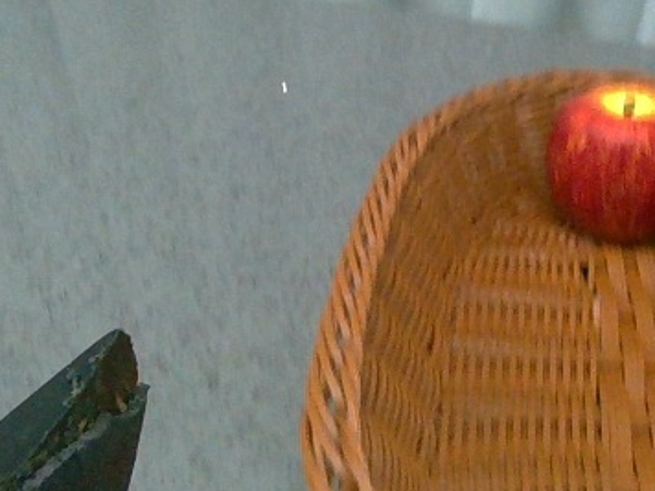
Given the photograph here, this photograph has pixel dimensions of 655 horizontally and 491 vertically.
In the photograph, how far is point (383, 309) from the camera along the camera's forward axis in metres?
0.264

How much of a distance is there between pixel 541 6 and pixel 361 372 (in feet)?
1.590

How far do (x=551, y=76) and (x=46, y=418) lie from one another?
13.87 inches

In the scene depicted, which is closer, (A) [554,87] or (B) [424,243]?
(B) [424,243]

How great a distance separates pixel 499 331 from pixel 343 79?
0.896 ft

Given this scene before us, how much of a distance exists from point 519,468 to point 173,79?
37.9 cm

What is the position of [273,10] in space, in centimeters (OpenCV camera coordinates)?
(-4.8, -20.9, 64.1)

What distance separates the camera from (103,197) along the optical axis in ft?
1.361

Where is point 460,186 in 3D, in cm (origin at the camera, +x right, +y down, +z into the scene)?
(6.5, -2.9, 35.5)

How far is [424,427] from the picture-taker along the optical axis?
0.264 m

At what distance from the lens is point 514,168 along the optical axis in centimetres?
37.8

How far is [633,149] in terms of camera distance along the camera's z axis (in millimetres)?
310

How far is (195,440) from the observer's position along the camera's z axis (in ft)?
0.941

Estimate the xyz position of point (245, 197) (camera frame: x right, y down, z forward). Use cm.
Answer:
(-4.5, -2.7, 41.2)

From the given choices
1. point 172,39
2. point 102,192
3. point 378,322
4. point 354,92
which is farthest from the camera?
point 172,39

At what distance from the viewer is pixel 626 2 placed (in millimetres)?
599

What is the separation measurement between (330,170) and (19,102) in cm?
23.1

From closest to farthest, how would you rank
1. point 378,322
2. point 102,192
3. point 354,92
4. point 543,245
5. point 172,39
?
1. point 378,322
2. point 543,245
3. point 102,192
4. point 354,92
5. point 172,39

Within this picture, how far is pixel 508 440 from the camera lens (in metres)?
0.271

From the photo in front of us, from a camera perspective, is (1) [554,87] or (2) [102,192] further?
(2) [102,192]

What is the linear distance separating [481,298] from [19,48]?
0.436 m

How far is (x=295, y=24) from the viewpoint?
0.613 meters

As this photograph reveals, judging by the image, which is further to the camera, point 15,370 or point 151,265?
point 151,265
